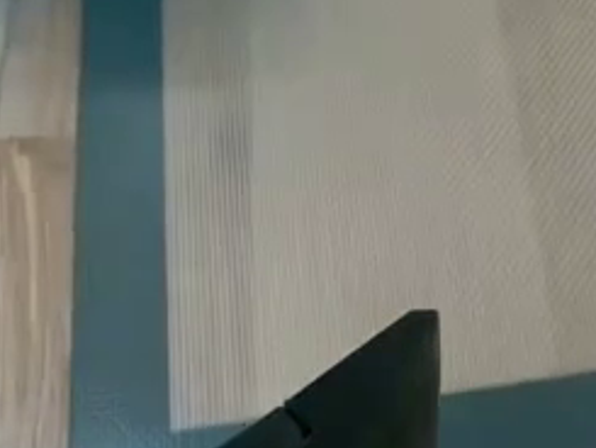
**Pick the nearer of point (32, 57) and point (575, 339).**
point (575, 339)

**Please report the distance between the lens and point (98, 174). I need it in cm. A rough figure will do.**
about 26 centimetres

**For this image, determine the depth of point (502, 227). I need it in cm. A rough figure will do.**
about 24 centimetres

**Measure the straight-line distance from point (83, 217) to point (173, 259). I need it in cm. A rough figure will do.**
about 3 centimetres

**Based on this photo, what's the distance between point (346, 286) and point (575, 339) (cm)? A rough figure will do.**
about 7 centimetres

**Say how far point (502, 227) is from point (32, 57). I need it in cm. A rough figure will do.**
about 16 centimetres

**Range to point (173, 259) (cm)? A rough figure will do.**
about 24 centimetres

